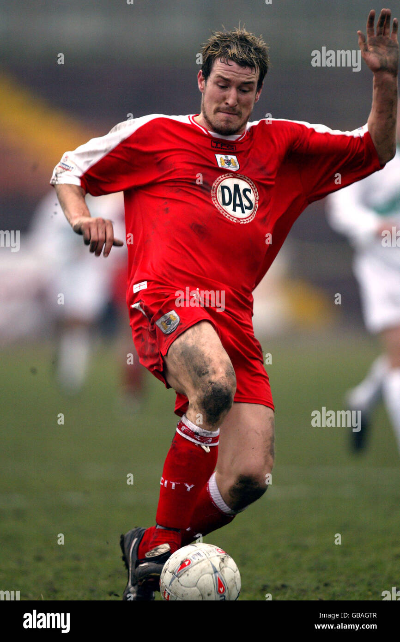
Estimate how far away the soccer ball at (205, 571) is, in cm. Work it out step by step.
Edge pixels: (160, 574), (240, 574)
True size ≈ 27.8 cm
Size in pixels = 240 − 160 = 80 px
Focal length ≈ 1670 px
Depth = focal length × true size / size in pixels = 1670 × 27.8 / 80 = 580.3 cm
